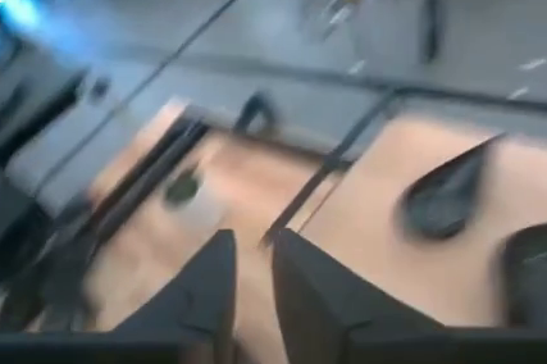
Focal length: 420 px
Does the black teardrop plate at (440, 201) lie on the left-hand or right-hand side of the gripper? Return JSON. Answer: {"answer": "right"}
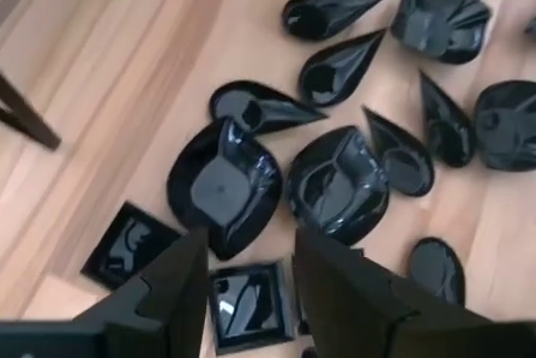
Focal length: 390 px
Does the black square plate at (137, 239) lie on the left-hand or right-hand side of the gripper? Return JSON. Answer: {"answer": "left"}
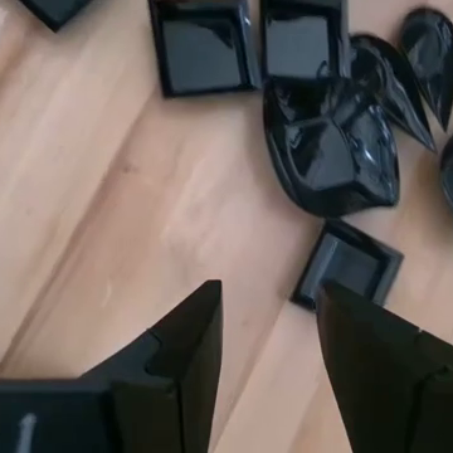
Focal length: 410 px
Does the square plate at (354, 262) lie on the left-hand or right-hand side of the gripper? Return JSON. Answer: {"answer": "right"}
